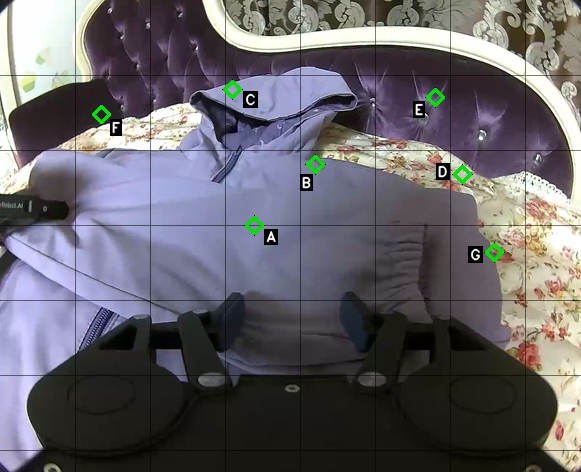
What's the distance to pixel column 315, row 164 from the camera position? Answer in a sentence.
I'd estimate 24.1 cm.
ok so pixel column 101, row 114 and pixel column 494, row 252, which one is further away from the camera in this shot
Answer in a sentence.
I'd go with pixel column 101, row 114.
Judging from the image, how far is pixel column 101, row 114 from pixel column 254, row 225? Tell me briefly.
Best guess: 68.1 cm.
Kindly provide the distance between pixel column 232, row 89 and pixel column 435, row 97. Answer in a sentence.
It comes to 29.7 cm.
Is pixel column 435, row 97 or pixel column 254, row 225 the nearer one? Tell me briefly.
Going with pixel column 254, row 225.
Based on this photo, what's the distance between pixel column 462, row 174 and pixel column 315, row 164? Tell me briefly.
approx 18.1 cm
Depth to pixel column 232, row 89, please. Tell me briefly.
Somewhere near 35.0 cm.
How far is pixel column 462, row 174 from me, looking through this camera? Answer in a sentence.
It's about 26.7 cm away.
